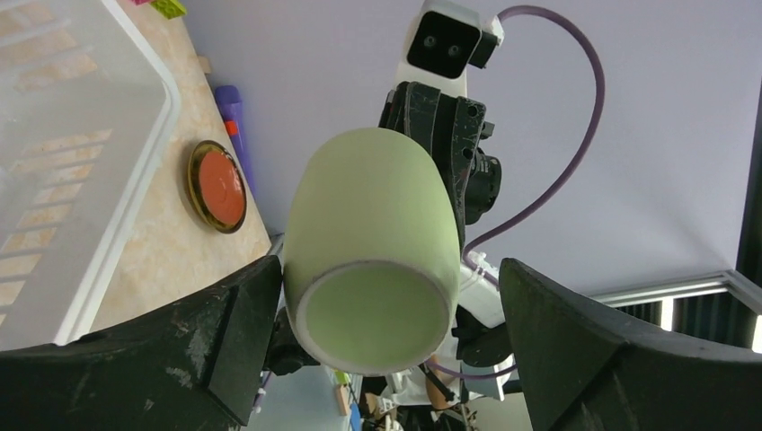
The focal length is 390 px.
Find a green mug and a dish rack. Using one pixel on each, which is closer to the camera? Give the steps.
Green mug: at (371, 247), depth: about 12.4 cm
Dish rack: at (88, 87), depth: about 32.0 cm
Depths: 12.4 < 32.0
Closer to the camera: green mug
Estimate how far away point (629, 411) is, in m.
0.067
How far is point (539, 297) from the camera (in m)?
0.107
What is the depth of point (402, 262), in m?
0.122
